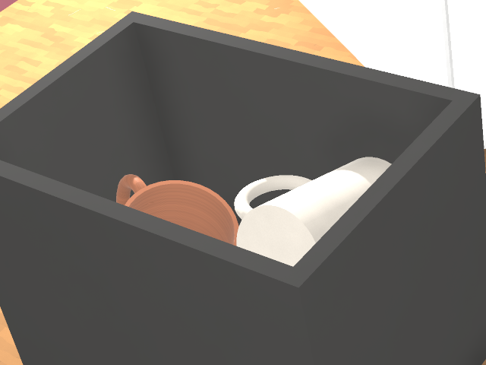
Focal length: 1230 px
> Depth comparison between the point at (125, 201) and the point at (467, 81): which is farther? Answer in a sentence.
The point at (467, 81) is the more distant one.
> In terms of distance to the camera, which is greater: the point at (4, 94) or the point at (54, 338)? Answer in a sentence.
The point at (4, 94) is deeper.
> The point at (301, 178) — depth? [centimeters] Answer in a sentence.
The depth is 85.1 cm.
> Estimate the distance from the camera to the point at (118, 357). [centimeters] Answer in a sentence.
That's 84.3 cm.
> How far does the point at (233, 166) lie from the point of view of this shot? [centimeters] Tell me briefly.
About 95.9 cm.
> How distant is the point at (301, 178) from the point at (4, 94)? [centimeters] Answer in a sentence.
I'd say 56.2 cm.
